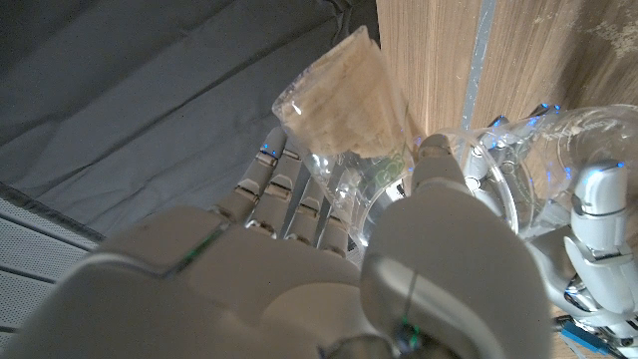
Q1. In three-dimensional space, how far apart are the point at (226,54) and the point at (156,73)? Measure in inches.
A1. In the real scene, the point at (226,54) and the point at (156,73) are separated by 5.2 inches, point to point.

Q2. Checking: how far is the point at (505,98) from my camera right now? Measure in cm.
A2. The camera sees the point at (505,98) at a depth of 29.0 centimeters.

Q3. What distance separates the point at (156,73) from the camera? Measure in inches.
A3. The camera sees the point at (156,73) at a depth of 16.2 inches.

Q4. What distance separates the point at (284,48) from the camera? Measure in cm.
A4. The point at (284,48) appears at a camera distance of 45.3 centimeters.

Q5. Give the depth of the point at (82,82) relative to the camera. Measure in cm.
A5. The point at (82,82) lies at roughly 38.7 centimeters from the camera.

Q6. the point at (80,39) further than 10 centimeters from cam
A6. yes

